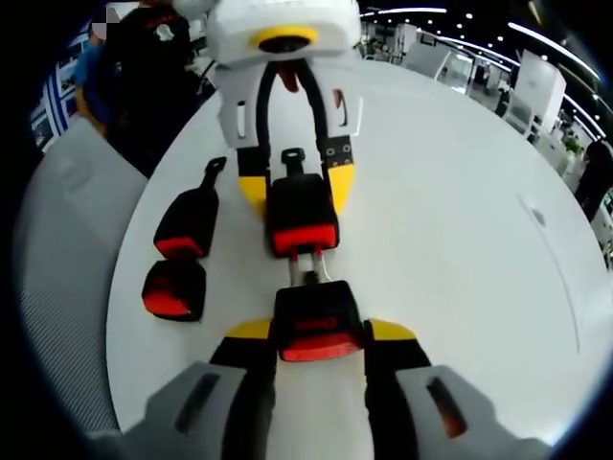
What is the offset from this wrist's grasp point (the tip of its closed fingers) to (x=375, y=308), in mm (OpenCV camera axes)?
(39, -8, 7)

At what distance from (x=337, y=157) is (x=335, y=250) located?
0.238ft

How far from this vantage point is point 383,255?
0.157 m

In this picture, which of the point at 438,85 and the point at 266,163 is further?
the point at 438,85

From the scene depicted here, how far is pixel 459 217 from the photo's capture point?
0.179 m

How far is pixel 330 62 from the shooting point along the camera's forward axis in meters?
0.094

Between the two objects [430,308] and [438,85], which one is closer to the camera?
[430,308]

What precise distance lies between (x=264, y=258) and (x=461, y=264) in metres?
0.174

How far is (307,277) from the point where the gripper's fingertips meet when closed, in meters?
0.034

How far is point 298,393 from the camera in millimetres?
100

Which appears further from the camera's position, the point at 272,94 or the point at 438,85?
the point at 438,85

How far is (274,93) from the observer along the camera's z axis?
0.429 meters

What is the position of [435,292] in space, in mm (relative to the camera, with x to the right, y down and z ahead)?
(96, 48, 135)

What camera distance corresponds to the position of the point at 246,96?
104 millimetres

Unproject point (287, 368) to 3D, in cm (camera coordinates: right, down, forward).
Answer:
(-1.8, 8.9, 11.0)

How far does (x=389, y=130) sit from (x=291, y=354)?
1.075 ft

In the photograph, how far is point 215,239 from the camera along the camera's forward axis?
170 mm

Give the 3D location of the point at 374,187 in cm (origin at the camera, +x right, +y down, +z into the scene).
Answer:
(6.2, -4.8, 20.3)

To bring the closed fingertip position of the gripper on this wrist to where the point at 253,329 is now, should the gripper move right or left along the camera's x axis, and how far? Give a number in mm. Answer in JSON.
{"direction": "left", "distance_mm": 35}

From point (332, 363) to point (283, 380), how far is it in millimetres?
34

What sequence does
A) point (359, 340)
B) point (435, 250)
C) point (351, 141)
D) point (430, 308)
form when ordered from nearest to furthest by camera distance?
1. point (359, 340)
2. point (430, 308)
3. point (435, 250)
4. point (351, 141)

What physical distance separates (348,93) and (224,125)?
0.284ft

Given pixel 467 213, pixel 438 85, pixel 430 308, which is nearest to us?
pixel 430 308

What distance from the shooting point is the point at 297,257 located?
15.0cm

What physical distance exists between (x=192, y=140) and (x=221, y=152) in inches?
4.62

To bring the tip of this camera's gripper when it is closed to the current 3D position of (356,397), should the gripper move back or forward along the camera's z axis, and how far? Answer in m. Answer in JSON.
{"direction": "back", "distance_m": 0.029}

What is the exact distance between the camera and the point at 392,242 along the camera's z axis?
164mm
